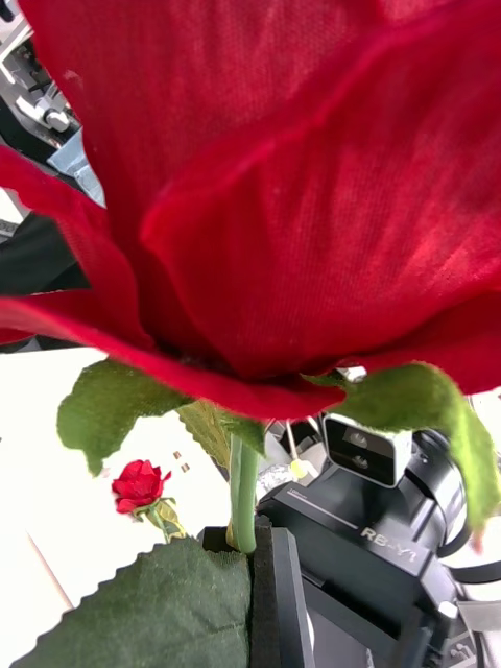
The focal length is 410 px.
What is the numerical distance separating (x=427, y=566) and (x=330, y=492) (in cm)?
6.8

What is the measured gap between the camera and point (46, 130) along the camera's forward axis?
3373 millimetres

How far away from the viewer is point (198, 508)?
26.48 inches

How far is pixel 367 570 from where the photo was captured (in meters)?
0.215

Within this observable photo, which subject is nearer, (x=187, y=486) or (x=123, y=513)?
(x=123, y=513)

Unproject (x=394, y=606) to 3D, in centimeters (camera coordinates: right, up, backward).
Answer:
(7.7, -14.4, -21.3)

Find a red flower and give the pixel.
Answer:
(281, 188)

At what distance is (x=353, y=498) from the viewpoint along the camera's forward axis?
25.2 centimetres

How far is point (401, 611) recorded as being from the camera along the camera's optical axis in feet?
0.694

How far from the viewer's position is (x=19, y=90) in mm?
3672

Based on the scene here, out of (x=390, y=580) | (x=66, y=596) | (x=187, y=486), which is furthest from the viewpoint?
(x=187, y=486)

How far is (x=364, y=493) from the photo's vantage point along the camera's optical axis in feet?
0.839

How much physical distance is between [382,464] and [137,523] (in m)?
0.502

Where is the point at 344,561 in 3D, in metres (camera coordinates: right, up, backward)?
(0.053, -0.124, -0.222)

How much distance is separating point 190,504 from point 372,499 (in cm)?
49.2

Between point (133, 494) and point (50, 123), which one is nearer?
point (133, 494)

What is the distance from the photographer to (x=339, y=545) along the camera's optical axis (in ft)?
0.734
